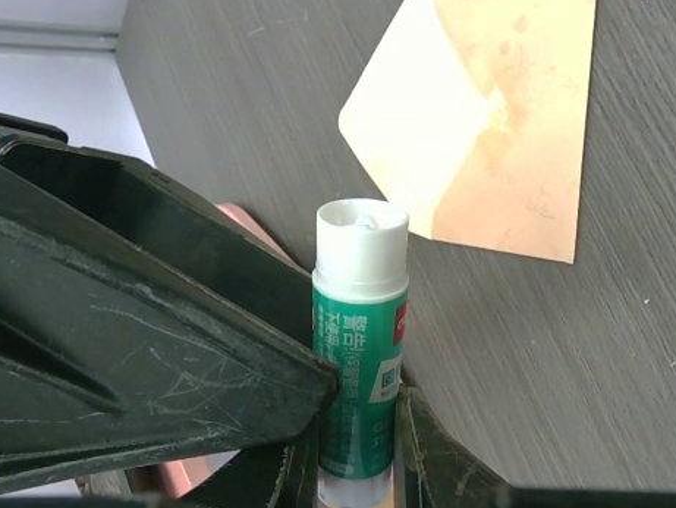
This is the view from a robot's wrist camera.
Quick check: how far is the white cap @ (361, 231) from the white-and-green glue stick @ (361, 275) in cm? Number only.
0.9
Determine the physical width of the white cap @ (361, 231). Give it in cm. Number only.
1.6
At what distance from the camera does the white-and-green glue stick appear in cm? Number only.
10.7
